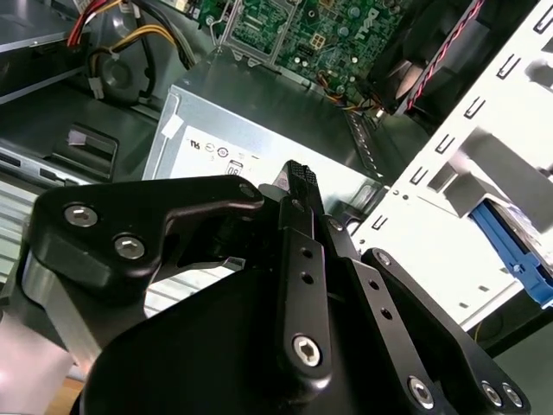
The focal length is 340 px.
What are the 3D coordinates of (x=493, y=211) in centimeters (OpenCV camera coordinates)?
(21.9, 0.5, 33.9)

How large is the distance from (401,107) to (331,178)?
0.06m

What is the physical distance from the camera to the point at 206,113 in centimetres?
19.6

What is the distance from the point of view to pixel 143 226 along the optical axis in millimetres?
79

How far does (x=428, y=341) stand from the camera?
0.311 feet

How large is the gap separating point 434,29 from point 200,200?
17.8 cm

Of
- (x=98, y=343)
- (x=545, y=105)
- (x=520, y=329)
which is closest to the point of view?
(x=98, y=343)

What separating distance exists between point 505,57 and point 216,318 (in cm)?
17.5

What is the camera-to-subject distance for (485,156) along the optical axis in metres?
0.34

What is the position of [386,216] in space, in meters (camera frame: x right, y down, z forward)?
(0.069, 0.007, 0.211)

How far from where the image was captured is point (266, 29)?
0.29 meters

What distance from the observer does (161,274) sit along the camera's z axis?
93mm

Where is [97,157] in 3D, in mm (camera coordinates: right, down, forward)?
(-115, -31, 218)

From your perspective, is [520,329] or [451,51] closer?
[451,51]

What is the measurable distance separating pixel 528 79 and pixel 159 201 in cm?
37.5

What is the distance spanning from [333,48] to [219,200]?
0.25m

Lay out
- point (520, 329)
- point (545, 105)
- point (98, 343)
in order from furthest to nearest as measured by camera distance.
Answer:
1. point (520, 329)
2. point (545, 105)
3. point (98, 343)

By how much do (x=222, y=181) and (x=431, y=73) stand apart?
0.409 ft

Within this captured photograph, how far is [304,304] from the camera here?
7.4 cm

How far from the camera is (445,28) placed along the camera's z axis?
0.19m

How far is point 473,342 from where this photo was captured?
0.09m

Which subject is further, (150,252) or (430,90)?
(430,90)

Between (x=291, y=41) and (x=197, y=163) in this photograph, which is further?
(x=291, y=41)
